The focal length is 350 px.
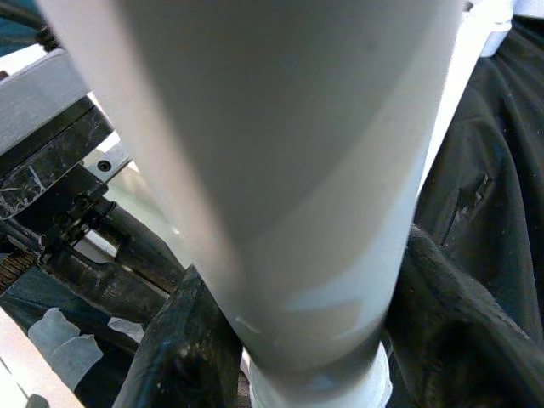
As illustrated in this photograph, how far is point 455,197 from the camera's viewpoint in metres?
0.28

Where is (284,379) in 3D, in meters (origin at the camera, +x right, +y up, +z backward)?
(0.003, -0.036, -0.069)

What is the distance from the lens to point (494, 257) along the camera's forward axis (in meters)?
0.25

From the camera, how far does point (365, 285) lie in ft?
0.19

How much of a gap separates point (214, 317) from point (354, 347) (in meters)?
0.03

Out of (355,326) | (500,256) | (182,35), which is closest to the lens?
(182,35)

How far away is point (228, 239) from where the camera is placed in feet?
0.17

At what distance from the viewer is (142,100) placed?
45mm

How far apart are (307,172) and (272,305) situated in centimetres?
2.3

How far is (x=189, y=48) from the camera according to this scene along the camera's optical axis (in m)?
0.04

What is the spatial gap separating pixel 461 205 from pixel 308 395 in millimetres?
255

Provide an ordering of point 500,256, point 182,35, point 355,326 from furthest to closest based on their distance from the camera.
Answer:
point 500,256, point 355,326, point 182,35

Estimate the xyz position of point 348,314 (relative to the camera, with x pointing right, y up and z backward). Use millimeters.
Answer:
(13, -20, -59)

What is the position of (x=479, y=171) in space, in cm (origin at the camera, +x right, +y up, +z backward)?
(18.6, 2.4, -30.7)

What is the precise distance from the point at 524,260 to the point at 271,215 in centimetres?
27.9

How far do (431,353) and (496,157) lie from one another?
12.90 inches

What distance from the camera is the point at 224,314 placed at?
6.4 cm

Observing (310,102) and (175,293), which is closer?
(310,102)

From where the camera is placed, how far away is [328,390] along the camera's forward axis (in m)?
0.07

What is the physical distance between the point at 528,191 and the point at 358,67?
346 millimetres

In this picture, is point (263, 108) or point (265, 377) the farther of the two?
point (265, 377)

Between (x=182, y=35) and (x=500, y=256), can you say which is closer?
(x=182, y=35)

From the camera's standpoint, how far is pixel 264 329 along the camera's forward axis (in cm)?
6.0
